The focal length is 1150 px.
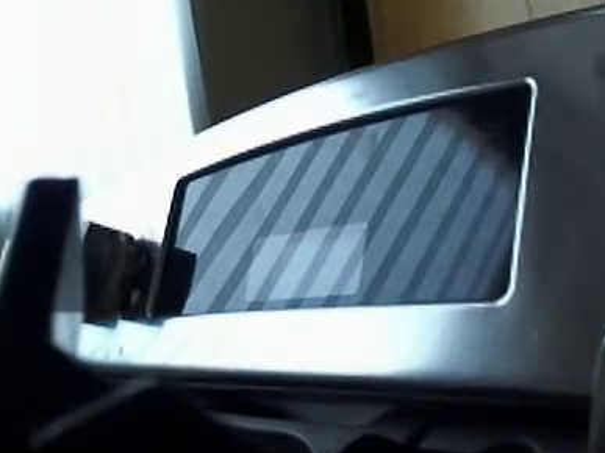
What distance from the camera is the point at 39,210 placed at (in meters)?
0.145

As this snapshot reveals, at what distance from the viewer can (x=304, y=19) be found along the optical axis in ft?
6.971

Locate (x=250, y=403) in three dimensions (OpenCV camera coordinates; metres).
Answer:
(-0.025, 0.083, 0.551)

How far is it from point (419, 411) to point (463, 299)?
0.152 ft

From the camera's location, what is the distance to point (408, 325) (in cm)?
46.5

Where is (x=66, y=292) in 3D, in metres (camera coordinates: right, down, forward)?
(-0.028, 0.008, 0.133)

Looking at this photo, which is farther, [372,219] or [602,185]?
[372,219]

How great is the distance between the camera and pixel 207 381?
0.593 metres

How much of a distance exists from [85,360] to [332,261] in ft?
0.760

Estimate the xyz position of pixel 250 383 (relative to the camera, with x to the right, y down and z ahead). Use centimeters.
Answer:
(-2.6, 7.5, 56.1)

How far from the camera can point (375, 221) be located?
506 mm

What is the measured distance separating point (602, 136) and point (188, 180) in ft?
1.070

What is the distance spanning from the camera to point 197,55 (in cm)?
198.5

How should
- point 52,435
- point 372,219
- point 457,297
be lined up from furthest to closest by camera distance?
point 372,219
point 457,297
point 52,435

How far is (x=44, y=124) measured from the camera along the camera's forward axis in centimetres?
180.9

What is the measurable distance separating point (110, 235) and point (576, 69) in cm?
35.1

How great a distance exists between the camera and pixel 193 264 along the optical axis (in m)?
0.648

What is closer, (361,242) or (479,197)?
(479,197)

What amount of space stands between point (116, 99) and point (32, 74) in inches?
6.08

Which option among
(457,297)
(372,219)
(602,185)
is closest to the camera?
(602,185)

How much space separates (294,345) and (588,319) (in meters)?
0.175

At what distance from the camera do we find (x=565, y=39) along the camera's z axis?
0.434 metres

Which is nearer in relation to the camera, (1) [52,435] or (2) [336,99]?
(1) [52,435]
